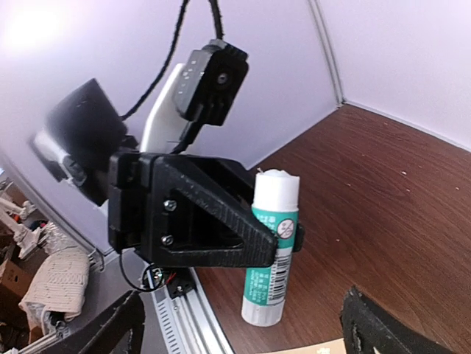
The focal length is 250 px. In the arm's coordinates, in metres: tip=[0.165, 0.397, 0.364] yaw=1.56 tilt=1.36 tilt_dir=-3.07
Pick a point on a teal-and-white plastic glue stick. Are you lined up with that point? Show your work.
Teal-and-white plastic glue stick: pixel (277, 188)
Spot straight below the gripper: (269, 330)
Offset right in the image: about 0.026 m
Offset up in the image: about 0.044 m
Image right, in the arm's axes = (cos(yaw), sin(yaw)) = (cos(1.56), sin(1.56)) = (0.011, 1.000)
Image up, in the arm's axes = (-sin(yaw), cos(yaw)) = (-1.000, 0.011)
Move = offset right * image right + offset up * image up = 0.026 * (0.011, 1.000) + 0.044 * (-1.000, 0.011) = (-0.044, 0.026) m
Target = tip + move = (0.165, 0.397) + (-0.044, 0.026) = (0.121, 0.423) m
Distance to move = sqrt((-0.044)^2 + 0.026^2) = 0.051 m
Lined up (within 0.02 m)? 0.051 >= 0.02, so no
